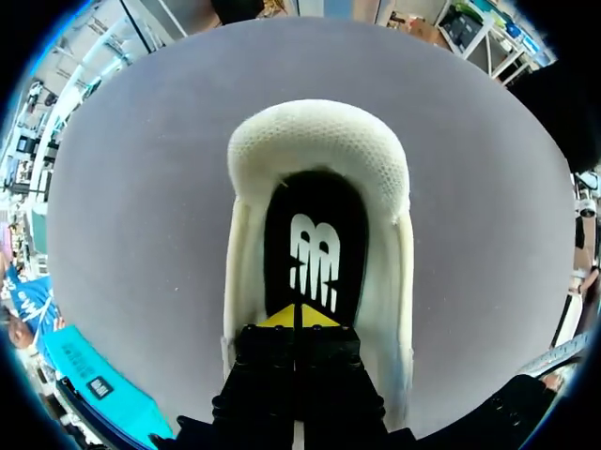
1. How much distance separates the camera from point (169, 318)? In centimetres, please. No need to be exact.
17
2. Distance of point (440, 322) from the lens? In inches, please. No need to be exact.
6
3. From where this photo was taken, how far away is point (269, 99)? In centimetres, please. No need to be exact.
16
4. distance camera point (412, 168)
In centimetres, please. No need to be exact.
15
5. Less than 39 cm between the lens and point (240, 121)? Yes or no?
yes
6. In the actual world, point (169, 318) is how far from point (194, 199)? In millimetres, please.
133
